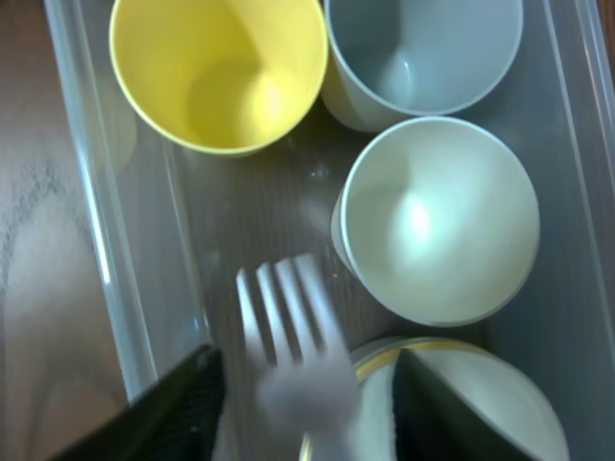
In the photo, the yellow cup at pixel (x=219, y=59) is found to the left of the gripper.
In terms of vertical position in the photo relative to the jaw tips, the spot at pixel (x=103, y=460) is further down.
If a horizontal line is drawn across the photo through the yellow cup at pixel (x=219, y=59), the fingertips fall below it.
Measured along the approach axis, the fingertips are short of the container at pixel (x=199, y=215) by 14.1 centimetres.
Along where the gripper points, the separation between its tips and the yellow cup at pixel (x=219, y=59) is 15.8 centimetres.
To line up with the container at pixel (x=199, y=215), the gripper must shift left.
